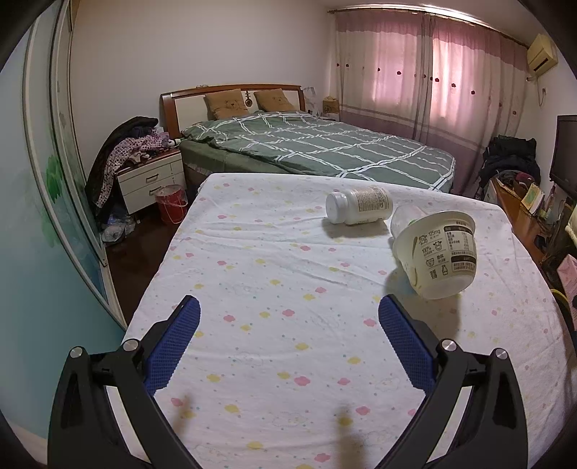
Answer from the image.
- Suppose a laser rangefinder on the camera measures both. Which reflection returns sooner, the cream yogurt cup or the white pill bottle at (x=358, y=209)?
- The cream yogurt cup
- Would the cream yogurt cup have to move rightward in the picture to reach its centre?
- No
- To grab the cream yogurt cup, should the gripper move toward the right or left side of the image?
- Right
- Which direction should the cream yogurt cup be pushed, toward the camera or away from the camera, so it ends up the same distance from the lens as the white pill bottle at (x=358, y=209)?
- Away from the camera
